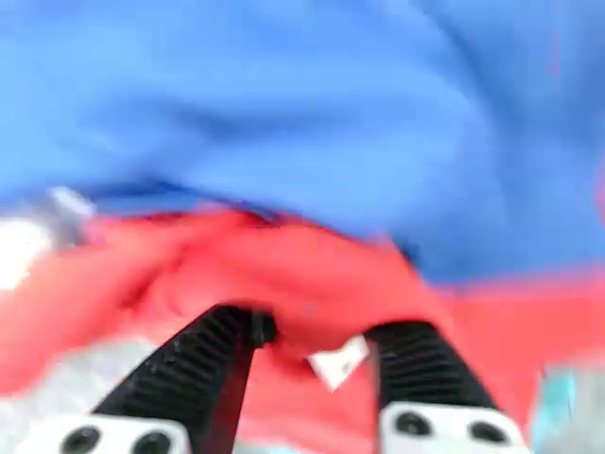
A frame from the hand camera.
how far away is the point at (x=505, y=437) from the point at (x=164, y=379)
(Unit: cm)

6.4 centimeters

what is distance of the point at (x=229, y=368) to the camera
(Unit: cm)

9.5 centimeters

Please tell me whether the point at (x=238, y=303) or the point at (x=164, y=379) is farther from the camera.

the point at (x=238, y=303)

